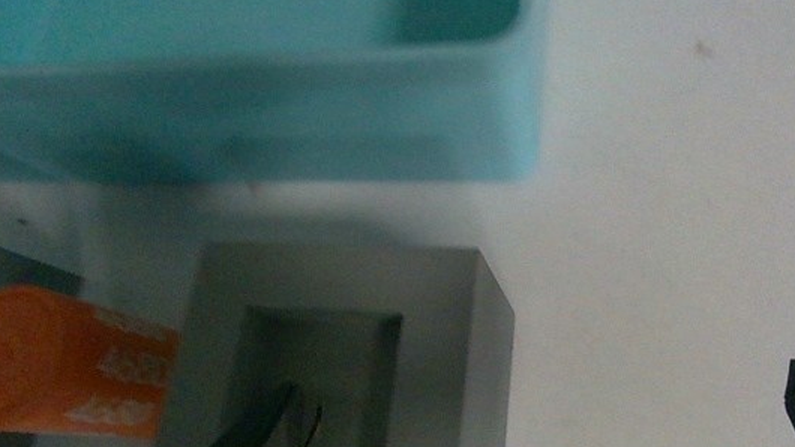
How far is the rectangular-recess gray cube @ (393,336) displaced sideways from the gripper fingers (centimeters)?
3.2 to the left
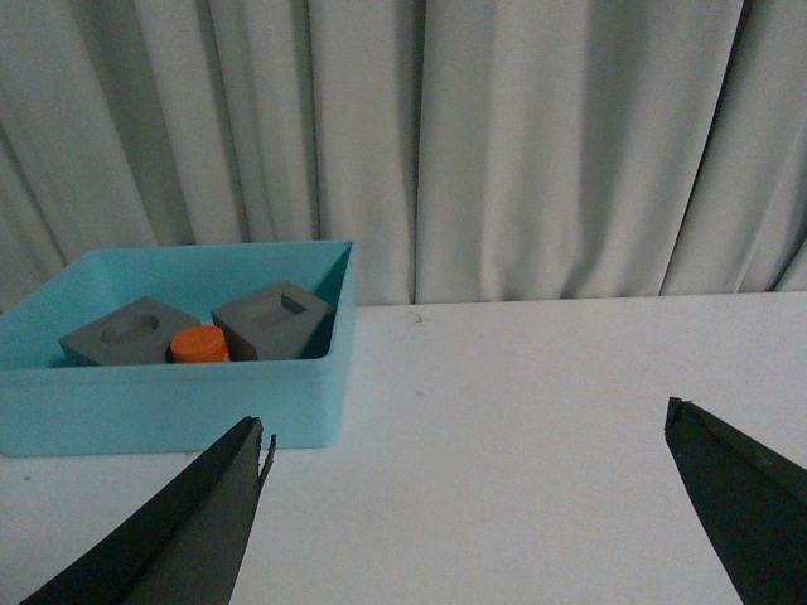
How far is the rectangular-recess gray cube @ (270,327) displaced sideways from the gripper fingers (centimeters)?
13.4 to the left
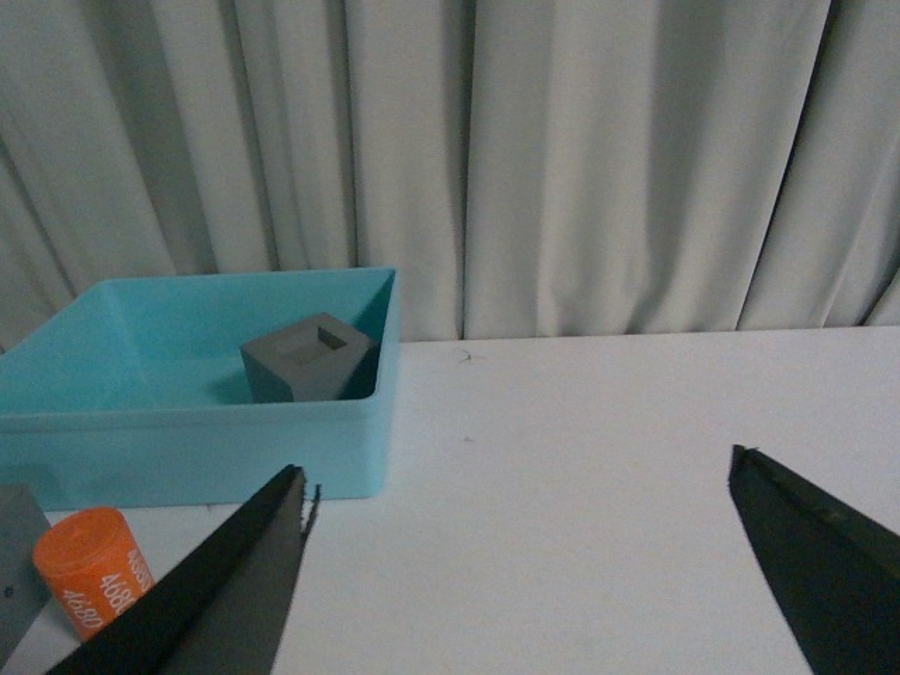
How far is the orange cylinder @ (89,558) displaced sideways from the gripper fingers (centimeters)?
20.8 to the left
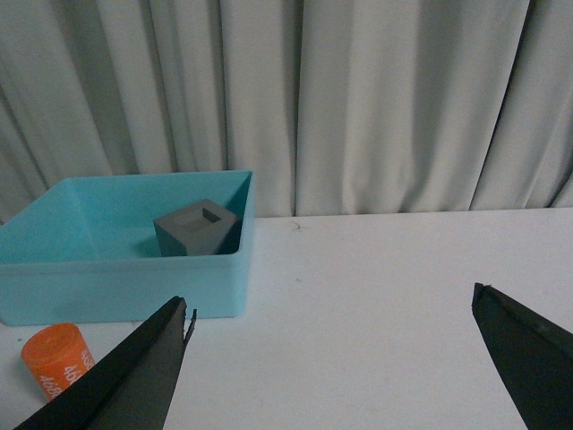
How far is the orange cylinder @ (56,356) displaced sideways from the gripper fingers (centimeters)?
20.7 to the left
